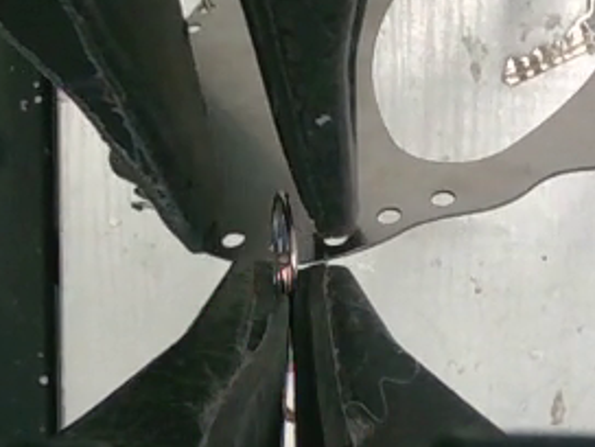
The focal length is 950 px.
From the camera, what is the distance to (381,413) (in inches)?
3.36

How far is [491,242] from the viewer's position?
0.298 metres

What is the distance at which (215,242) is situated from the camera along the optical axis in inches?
6.04

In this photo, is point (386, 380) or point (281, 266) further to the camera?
point (281, 266)

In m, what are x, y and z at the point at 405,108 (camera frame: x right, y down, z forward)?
(0.033, -0.036, 0.292)

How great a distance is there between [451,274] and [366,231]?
144mm

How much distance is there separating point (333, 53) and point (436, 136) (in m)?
0.180

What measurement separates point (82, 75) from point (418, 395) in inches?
2.33

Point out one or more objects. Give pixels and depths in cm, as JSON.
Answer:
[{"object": "red key", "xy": [563, 40], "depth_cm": 29.0}]

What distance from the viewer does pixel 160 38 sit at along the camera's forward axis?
13.1 centimetres

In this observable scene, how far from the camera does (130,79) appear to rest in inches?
4.79

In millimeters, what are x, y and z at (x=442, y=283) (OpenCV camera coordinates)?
(46, 19, 300)

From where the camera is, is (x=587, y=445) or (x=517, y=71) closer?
(x=587, y=445)

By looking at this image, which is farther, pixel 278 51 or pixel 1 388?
pixel 1 388

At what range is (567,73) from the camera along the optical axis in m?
0.291

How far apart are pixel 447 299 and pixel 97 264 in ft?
0.360

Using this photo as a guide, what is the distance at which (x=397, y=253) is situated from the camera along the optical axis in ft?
0.978

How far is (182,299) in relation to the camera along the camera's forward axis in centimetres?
30.0
